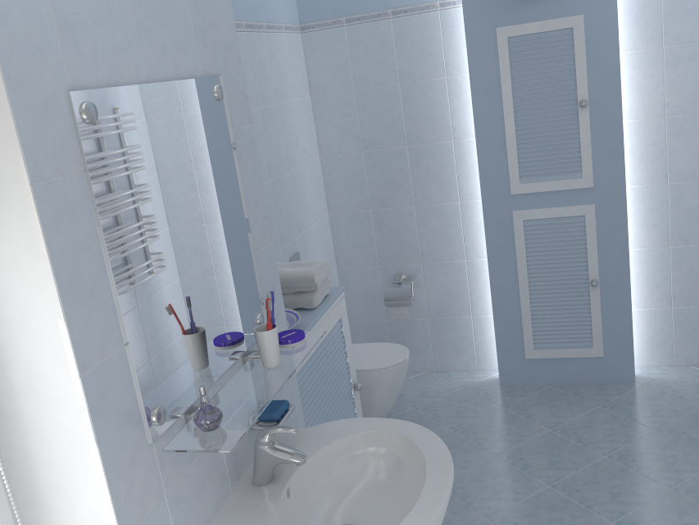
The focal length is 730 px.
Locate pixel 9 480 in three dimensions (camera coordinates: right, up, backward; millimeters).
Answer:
(-632, -405, -1358)

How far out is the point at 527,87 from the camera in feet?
11.5

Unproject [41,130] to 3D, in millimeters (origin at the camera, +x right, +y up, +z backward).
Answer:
(-504, 215, -1193)

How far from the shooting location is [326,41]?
12.8 feet

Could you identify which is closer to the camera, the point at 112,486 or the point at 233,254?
the point at 112,486

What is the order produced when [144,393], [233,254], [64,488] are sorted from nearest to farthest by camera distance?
[64,488], [144,393], [233,254]

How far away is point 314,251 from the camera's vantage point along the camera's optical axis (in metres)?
3.91

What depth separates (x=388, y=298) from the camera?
4.08 metres

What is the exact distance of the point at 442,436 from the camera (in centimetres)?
354

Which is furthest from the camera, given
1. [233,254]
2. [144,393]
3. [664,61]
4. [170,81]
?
[664,61]

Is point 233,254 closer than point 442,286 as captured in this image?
Yes

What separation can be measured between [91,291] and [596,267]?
2921mm

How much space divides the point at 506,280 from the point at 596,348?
0.58 meters

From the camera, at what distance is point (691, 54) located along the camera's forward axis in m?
3.46

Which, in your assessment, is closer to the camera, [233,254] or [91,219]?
[91,219]

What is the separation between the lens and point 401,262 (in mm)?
4153

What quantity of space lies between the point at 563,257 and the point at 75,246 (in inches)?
114

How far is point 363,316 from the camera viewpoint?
431cm

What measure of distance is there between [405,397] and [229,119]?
2509 mm

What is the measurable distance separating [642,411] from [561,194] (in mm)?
1119

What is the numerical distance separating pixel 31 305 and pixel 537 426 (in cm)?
278

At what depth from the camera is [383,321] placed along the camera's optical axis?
4.29 m

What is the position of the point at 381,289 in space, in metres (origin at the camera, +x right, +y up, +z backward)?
(0.19, -0.16, -4.23)
